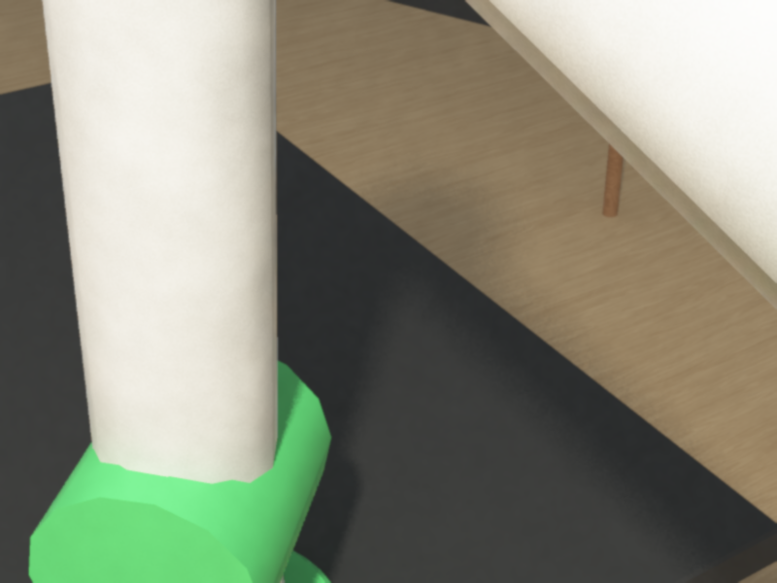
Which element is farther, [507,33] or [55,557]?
[55,557]

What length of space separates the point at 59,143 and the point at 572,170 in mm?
2028

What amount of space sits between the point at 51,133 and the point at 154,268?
2.528 feet

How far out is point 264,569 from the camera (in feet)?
1.687

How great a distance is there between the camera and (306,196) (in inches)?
41.61

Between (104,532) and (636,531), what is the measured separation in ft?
1.098

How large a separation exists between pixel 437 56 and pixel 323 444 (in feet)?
7.895

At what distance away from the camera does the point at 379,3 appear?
10.565 ft

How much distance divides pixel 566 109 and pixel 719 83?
2.461 metres

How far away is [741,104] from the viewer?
238 mm

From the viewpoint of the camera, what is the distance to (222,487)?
1.676 ft

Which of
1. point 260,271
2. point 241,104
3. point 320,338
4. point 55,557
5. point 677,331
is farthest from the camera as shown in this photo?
point 677,331

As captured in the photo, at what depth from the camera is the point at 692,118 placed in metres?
0.245

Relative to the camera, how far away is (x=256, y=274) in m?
0.474

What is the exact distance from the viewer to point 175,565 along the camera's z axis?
1.661ft

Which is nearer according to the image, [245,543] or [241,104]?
[241,104]

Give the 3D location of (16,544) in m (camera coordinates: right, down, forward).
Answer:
(-0.214, 0.146, 0.710)

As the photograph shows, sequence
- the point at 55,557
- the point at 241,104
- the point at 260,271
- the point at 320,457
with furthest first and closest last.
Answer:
1. the point at 320,457
2. the point at 55,557
3. the point at 260,271
4. the point at 241,104

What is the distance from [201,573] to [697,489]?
1.159ft

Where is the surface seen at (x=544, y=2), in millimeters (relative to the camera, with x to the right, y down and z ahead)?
(33, -62, 263)

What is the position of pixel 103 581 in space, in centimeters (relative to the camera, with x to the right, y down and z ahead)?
(-12.0, 12.2, 52.1)

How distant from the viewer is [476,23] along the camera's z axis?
3.088m
